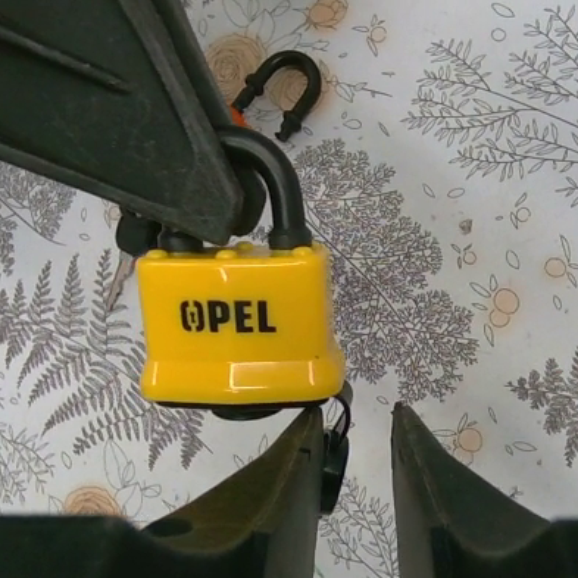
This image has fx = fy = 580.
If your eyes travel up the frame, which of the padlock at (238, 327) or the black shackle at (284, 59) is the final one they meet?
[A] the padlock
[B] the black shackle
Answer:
B
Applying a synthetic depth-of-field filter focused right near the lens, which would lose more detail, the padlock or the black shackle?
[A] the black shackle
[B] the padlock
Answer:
A
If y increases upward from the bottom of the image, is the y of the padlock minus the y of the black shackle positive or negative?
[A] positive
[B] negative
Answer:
B
